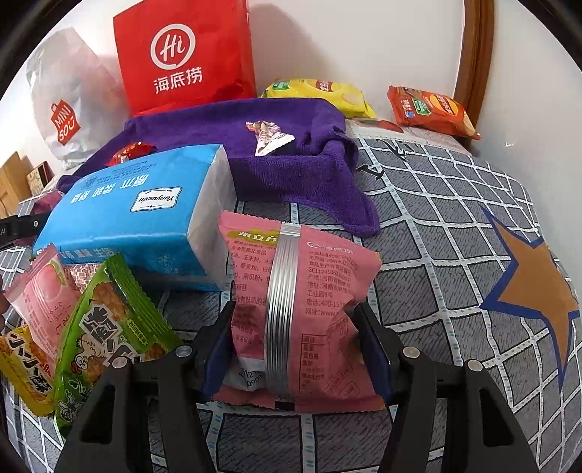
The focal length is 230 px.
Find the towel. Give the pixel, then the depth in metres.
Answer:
(287, 177), 0.163 metres

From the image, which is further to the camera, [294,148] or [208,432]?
[294,148]

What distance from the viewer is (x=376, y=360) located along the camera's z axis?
0.231ft

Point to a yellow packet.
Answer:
(21, 367)

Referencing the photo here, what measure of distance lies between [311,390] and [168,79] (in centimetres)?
43.3

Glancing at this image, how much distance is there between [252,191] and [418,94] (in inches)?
15.81

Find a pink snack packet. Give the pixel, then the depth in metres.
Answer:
(324, 285), 0.082 metres

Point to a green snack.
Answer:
(107, 330)

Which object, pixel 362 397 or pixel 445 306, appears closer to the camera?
pixel 362 397

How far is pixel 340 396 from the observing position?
0.249 ft

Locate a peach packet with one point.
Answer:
(44, 288)

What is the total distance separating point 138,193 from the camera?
103 mm

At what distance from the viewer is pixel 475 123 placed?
1.169 feet

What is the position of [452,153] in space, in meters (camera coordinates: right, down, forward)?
(0.221, -0.118, 0.245)

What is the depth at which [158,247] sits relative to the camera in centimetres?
9.1

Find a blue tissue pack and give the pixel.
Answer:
(137, 214)

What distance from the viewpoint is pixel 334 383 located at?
0.076 m

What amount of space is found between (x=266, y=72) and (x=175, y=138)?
234 millimetres

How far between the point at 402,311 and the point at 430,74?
20.76 inches

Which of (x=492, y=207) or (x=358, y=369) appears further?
(x=492, y=207)

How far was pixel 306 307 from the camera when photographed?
2.94 inches

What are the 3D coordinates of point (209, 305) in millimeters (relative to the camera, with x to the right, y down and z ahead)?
(-47, 39, 122)

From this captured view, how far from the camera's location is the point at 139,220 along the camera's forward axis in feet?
0.304
